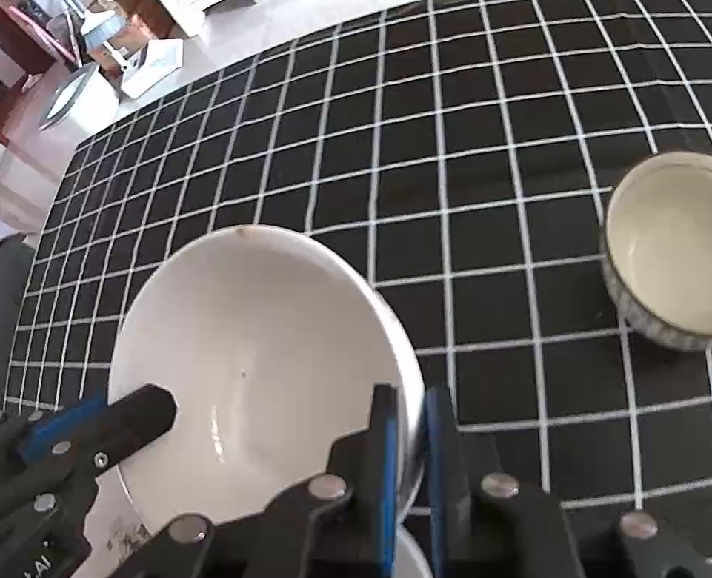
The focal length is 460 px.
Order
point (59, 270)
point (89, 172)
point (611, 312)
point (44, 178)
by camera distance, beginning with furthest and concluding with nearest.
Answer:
1. point (44, 178)
2. point (89, 172)
3. point (59, 270)
4. point (611, 312)

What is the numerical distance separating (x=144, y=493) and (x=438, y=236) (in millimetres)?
226

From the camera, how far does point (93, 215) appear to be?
47.6 cm

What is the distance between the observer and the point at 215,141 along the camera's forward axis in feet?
1.39

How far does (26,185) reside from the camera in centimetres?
173.0

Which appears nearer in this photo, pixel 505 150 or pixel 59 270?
pixel 505 150

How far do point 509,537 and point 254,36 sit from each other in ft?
5.16

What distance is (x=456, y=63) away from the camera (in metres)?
0.34

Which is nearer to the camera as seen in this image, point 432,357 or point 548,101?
point 432,357

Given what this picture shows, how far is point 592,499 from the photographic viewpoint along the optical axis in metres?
0.19

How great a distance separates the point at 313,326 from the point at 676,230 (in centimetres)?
20.2

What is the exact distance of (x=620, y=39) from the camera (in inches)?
11.38

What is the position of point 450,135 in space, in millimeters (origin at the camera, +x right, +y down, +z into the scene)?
(68, -113, 315)

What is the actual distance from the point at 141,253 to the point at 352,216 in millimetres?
224

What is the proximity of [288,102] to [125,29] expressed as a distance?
155.7cm

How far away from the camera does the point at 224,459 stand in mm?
159

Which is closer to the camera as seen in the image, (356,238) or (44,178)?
(356,238)

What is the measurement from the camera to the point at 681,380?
0.643 ft

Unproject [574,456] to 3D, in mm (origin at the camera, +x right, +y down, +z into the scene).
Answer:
(113, 90, 207)

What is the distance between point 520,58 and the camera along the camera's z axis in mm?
320

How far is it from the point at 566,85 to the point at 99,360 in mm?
468

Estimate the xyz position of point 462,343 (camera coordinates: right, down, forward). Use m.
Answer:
(0.061, 0.032, 0.256)

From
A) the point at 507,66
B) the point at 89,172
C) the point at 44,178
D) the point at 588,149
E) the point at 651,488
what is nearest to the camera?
the point at 651,488
